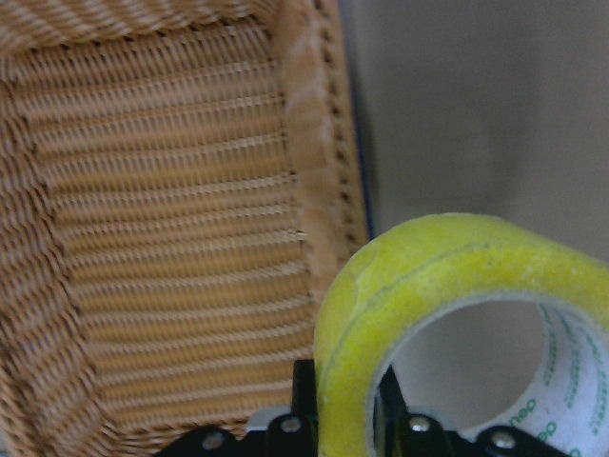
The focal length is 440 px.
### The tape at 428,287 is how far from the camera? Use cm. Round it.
Approximately 11cm

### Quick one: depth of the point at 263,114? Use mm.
Approximately 281mm

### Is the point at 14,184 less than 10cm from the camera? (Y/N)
N

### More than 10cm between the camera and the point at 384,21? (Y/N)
Y

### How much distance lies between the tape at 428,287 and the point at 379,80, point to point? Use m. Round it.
Approximately 0.20m

